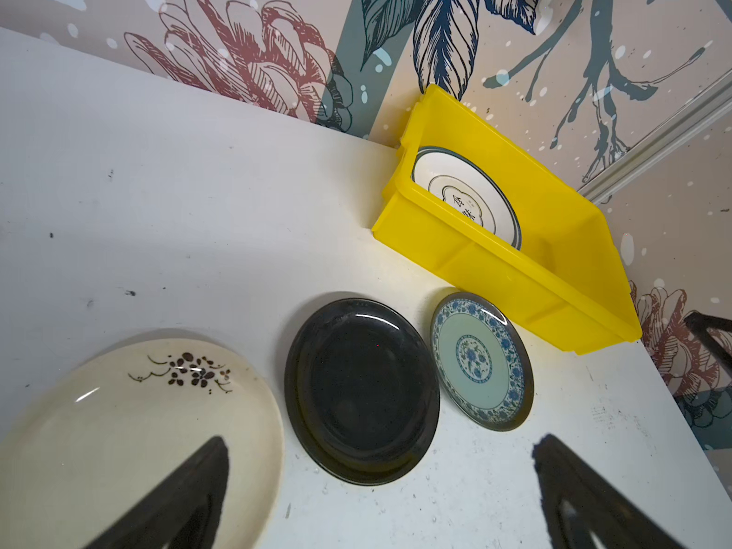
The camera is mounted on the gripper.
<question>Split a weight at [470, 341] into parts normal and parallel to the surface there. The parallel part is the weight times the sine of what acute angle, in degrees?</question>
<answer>1 degree.</answer>
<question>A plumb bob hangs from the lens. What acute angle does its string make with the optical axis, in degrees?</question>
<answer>40 degrees.</answer>
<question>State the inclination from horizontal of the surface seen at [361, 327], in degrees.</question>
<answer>25 degrees.</answer>
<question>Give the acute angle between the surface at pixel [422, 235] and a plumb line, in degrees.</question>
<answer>7 degrees.</answer>
